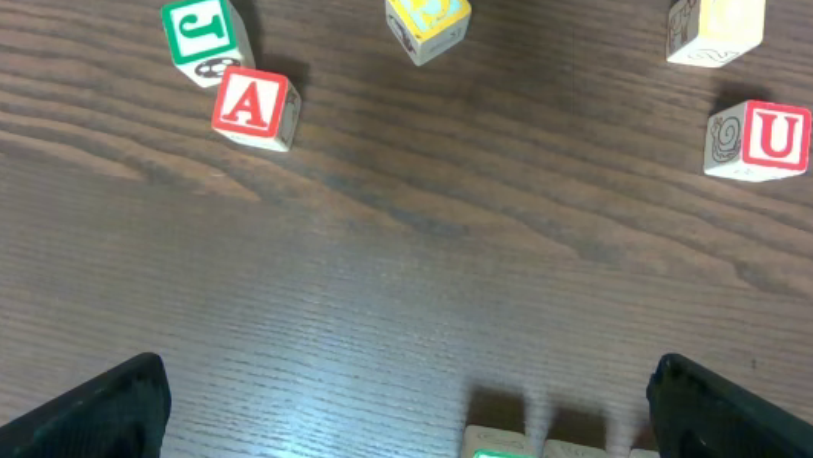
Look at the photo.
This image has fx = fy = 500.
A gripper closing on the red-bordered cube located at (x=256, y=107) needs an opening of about 36 mm.
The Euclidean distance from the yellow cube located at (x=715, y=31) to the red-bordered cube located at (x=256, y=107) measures 212 mm.
